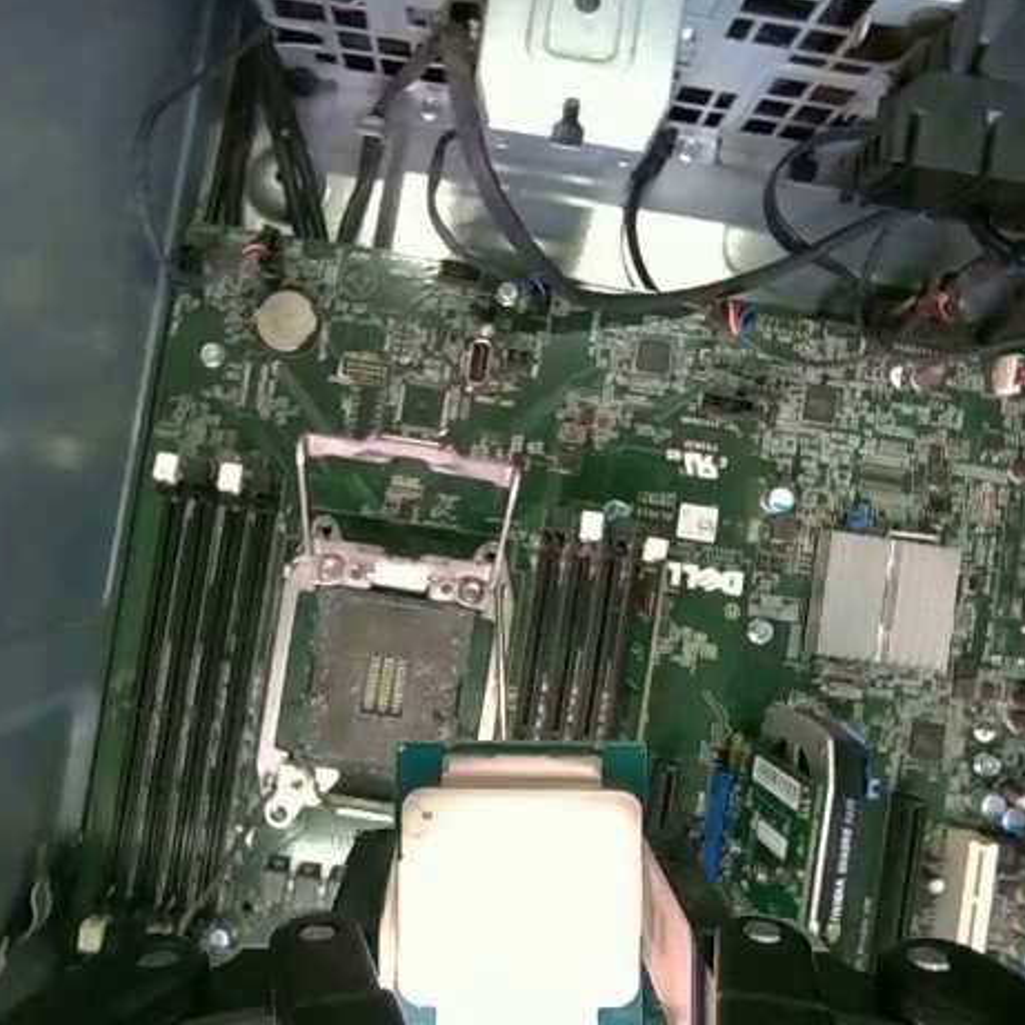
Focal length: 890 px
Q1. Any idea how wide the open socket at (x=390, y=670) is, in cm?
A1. 7.6 centimetres

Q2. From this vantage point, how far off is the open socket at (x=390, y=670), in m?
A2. 0.290 metres

